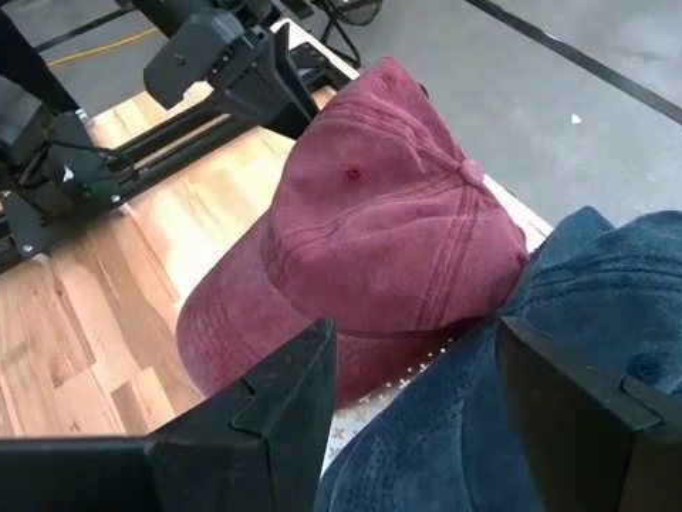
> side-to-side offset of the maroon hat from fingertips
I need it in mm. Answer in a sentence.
The horizontal offset in the image from the tool tip to the maroon hat is 10 mm to the left.
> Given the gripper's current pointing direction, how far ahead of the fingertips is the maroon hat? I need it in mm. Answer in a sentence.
Measured along the approach axis, the fingertips are short of the maroon hat by 118 mm.
